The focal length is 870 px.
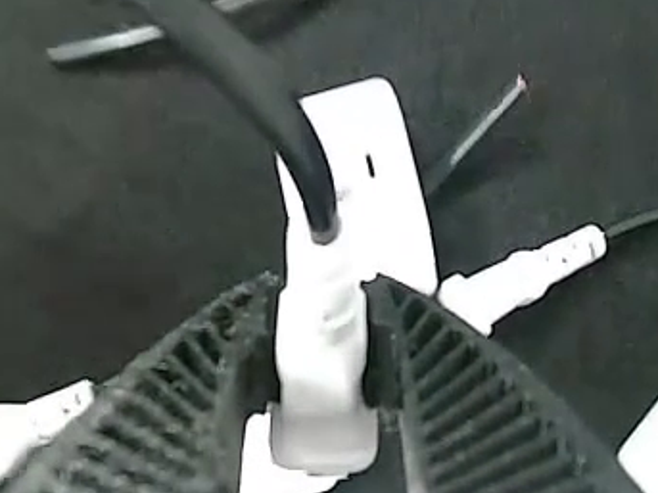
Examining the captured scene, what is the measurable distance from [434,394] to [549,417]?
0.015 metres

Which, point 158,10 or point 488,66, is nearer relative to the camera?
point 158,10

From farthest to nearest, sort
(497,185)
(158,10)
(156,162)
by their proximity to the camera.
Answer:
1. (156,162)
2. (497,185)
3. (158,10)

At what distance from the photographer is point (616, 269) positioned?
0.655 ft

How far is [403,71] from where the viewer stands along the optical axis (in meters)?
0.222

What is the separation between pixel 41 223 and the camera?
9.22 inches

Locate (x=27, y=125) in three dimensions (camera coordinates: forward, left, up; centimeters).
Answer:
(24.2, 8.2, 3.3)

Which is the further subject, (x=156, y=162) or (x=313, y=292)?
(x=156, y=162)

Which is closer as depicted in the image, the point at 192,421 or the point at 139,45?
the point at 192,421

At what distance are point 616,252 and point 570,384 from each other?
0.033 m

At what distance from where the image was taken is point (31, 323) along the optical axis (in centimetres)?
22.8

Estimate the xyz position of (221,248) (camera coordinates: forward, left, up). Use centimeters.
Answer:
(22.2, 2.7, 0.0)

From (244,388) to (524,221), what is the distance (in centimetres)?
11.1

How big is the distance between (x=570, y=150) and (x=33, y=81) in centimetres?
14.6

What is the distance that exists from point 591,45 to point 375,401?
0.422 feet

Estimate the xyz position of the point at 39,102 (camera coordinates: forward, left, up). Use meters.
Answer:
(0.243, 0.079, 0.040)

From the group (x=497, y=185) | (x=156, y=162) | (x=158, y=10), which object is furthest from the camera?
(x=156, y=162)

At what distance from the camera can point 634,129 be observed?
20.6 centimetres

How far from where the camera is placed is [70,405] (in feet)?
0.709

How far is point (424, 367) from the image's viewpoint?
0.372 feet

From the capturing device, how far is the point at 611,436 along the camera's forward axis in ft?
0.630

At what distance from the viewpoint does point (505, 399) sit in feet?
0.337

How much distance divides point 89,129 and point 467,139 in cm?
10.2
